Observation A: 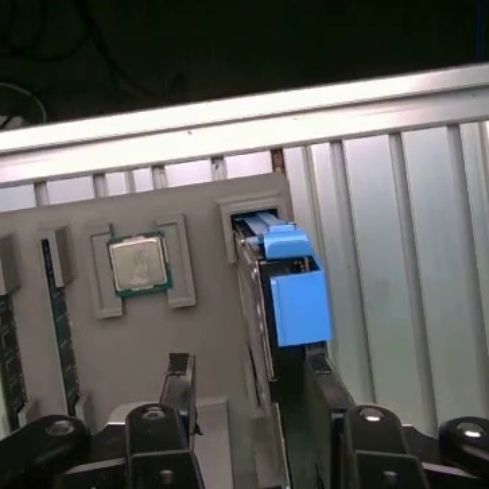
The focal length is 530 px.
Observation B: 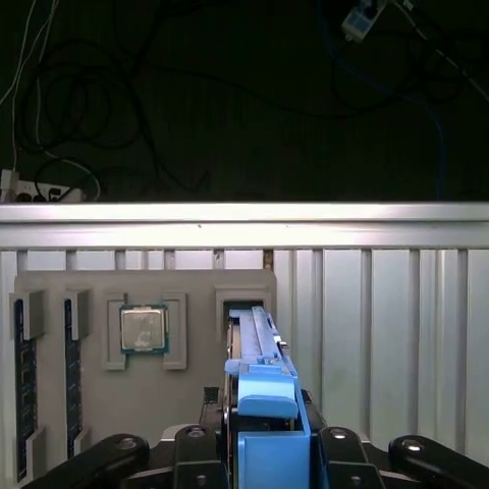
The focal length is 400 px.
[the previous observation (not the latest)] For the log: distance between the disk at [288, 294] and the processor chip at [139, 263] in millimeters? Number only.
159
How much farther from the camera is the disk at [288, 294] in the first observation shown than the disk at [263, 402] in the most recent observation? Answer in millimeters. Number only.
76
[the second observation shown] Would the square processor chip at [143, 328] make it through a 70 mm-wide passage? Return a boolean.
true
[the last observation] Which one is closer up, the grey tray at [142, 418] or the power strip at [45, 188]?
grey tray
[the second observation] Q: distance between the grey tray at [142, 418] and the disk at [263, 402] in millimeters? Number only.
231
